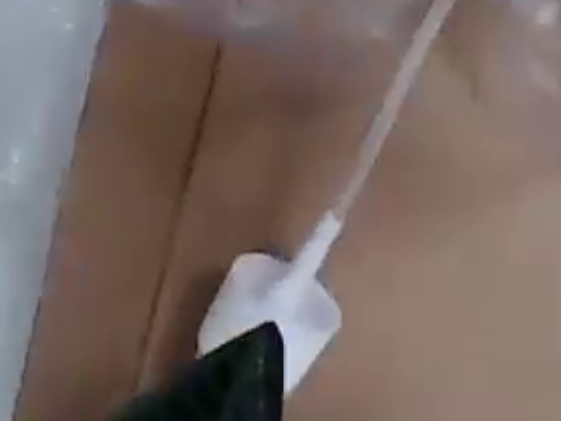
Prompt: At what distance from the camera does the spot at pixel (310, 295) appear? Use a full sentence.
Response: The distance between the lens and the spot at pixel (310, 295) is 17.8 centimetres.

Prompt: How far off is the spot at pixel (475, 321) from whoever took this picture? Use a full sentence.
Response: Along the camera's viewing axis, the spot at pixel (475, 321) is 18.5 centimetres out.

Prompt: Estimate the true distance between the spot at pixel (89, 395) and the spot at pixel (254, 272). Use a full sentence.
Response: A straight line from the spot at pixel (89, 395) to the spot at pixel (254, 272) would be 4.0 centimetres long.

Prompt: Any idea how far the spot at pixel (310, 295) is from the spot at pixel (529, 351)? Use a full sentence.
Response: A string stretched from the spot at pixel (310, 295) to the spot at pixel (529, 351) would measure 4.6 centimetres.

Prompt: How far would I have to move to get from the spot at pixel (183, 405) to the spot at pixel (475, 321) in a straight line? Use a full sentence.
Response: The spot at pixel (183, 405) and the spot at pixel (475, 321) sit about 8.6 centimetres from each other.

